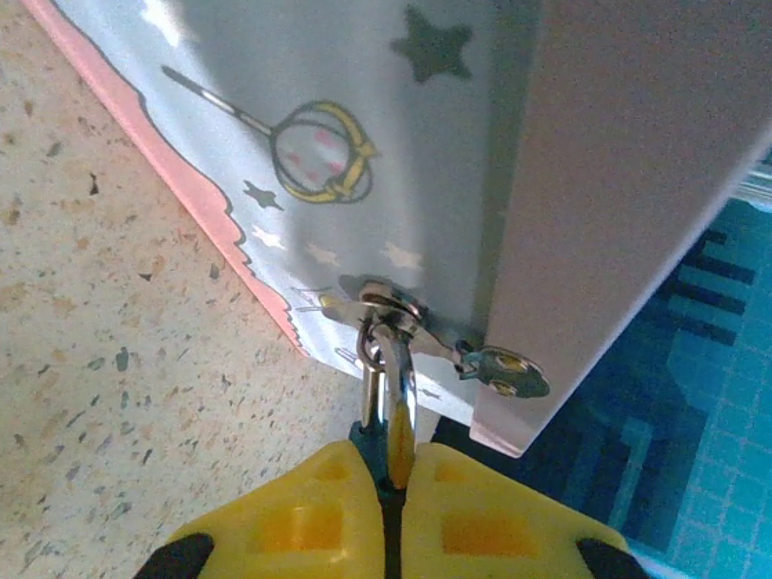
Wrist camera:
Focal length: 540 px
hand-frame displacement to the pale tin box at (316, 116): 1 cm left, 6 cm up and 1 cm back
